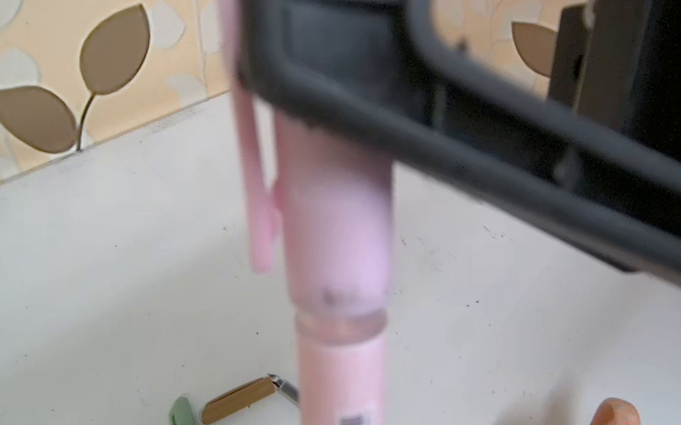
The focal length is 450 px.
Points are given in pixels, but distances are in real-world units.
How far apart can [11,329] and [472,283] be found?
428 millimetres

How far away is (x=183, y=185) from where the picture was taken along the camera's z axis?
530 millimetres

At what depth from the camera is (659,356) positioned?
0.393m

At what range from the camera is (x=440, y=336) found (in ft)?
1.306

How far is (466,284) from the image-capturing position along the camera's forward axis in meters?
0.443

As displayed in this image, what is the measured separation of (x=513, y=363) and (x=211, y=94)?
0.560 meters

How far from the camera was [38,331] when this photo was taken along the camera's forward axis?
1.263 feet

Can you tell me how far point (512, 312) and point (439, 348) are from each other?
86mm

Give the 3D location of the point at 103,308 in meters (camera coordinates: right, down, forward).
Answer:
(-0.218, 0.084, 0.406)

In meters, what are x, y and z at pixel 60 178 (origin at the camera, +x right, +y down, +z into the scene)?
(-0.328, -0.035, 0.531)

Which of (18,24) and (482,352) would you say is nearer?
(482,352)

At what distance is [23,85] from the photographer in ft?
1.720

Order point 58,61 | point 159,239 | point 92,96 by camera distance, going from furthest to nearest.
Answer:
point 92,96 > point 58,61 > point 159,239

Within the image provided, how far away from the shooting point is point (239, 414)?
34.0 cm

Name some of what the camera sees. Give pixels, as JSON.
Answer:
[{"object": "pink pen", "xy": [341, 414]}]

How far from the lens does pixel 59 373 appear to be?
1.177ft

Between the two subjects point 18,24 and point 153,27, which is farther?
point 153,27

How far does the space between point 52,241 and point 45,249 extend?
0.43 inches
